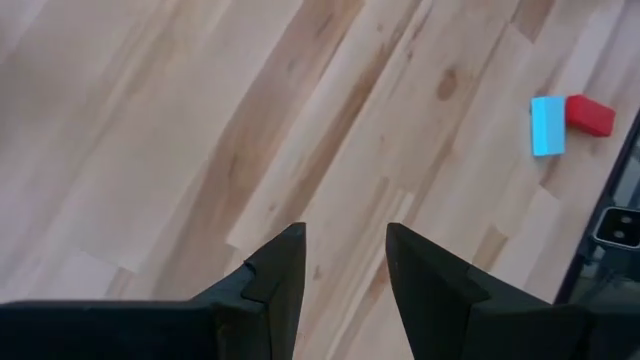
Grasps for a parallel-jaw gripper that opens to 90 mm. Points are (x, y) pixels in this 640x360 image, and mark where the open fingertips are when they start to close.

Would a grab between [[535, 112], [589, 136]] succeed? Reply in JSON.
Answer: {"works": false, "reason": "too_narrow"}

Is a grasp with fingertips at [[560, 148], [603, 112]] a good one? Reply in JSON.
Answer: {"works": false, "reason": "too_narrow"}

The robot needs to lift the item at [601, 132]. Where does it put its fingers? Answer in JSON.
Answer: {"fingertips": [[570, 86], [572, 139]]}

